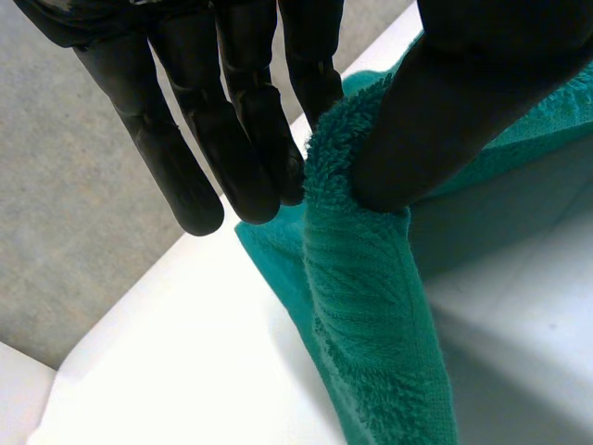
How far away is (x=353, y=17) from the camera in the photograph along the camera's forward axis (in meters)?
0.695

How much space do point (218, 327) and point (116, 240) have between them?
0.365 metres

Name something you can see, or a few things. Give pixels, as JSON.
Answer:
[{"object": "towel", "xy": [371, 306]}]

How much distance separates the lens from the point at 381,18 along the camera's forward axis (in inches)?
28.32

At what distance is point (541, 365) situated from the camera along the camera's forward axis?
5.65 inches

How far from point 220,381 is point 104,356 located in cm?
28.5

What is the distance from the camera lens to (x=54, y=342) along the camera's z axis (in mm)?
595

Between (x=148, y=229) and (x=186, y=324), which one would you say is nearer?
(x=186, y=324)

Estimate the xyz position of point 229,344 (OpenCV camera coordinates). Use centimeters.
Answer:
(-5.5, 9.7, 29.6)

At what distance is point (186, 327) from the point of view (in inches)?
14.49

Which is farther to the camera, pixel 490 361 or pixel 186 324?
pixel 186 324

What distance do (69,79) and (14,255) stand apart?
0.911 feet

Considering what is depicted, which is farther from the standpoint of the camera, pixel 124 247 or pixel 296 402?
pixel 124 247

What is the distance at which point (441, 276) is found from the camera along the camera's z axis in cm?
20.3

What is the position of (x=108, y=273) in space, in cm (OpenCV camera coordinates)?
(-31.7, 8.0, 60.8)

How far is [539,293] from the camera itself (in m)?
0.163

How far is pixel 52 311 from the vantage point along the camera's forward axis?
58.4 cm

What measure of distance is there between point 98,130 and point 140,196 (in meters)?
0.118
